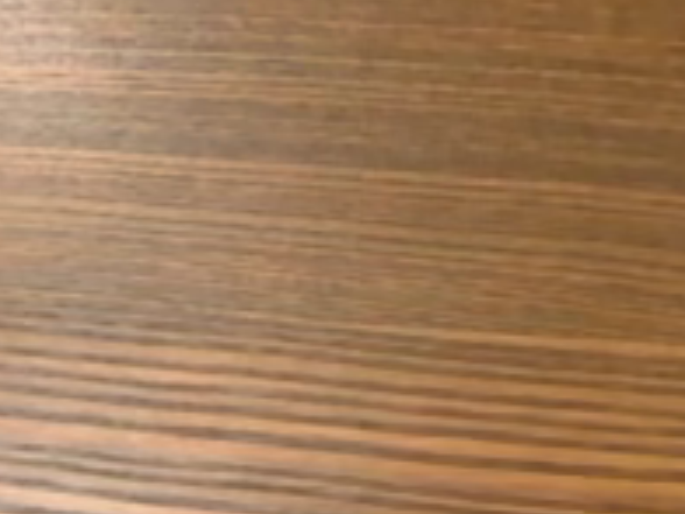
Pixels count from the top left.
pixel (477, 347) camera range (cm): 26.3
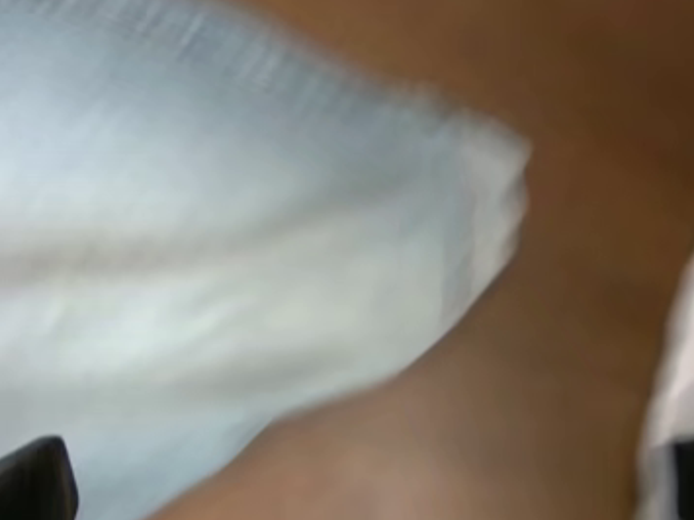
pixel (290, 192) camera range (cm): 24.1
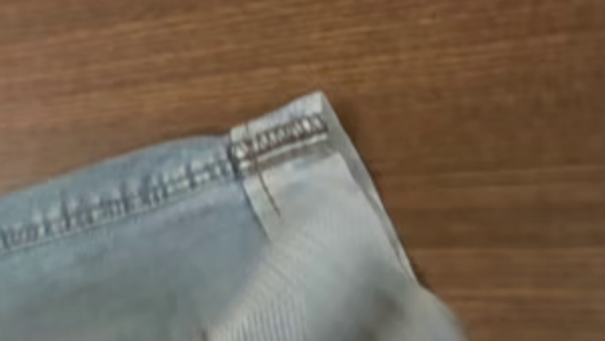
pixel (422, 190) camera range (cm): 22.5
